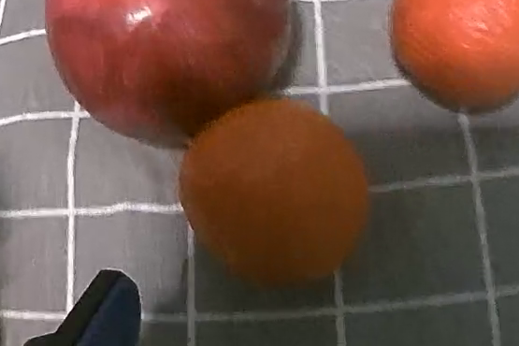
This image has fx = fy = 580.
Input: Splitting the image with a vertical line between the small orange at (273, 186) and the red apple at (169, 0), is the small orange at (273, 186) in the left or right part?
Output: right
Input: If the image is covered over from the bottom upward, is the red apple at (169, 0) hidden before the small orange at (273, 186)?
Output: no
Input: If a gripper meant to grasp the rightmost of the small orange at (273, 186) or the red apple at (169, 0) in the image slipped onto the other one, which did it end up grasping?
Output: the red apple
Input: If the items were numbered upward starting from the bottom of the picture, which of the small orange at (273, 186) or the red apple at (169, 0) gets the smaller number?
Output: the small orange
